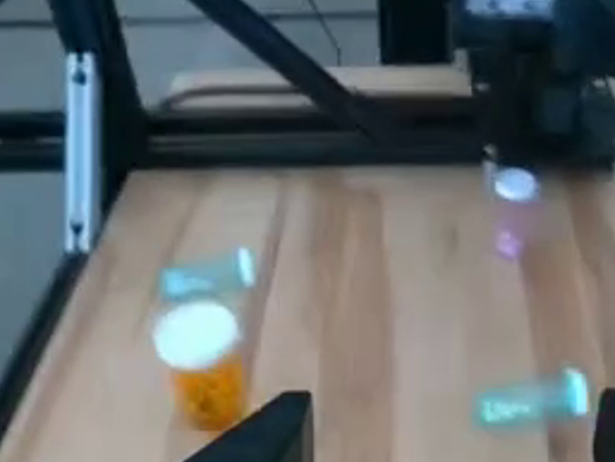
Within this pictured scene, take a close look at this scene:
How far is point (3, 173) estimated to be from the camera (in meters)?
0.715

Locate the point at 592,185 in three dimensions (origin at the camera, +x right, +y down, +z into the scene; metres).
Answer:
(0.234, -0.037, 0.616)

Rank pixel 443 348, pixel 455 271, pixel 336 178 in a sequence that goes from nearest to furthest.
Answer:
pixel 443 348, pixel 455 271, pixel 336 178

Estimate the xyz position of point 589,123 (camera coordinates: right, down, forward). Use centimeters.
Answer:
(23.6, -8.9, 63.0)

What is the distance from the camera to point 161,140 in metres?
0.704

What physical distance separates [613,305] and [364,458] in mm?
208

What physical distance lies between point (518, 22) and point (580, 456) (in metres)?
0.246

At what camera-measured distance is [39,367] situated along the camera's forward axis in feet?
1.708

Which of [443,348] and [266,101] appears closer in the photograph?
[443,348]

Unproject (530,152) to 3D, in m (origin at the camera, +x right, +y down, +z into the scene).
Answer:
(0.187, -0.066, 0.636)

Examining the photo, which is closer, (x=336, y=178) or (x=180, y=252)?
(x=180, y=252)

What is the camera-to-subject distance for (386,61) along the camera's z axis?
3.380 feet

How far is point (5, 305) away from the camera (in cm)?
64.5

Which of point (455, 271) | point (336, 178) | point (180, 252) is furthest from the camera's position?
point (336, 178)

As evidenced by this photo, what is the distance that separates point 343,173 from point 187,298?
0.603 feet

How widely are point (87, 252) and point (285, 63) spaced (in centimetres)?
21.3

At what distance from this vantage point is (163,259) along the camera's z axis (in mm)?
596

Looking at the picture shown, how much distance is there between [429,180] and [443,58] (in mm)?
437

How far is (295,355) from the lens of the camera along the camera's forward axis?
503 mm

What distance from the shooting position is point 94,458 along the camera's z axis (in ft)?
1.499

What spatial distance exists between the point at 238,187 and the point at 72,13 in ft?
0.590

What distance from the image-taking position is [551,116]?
0.620m

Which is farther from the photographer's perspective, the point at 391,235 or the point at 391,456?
the point at 391,235
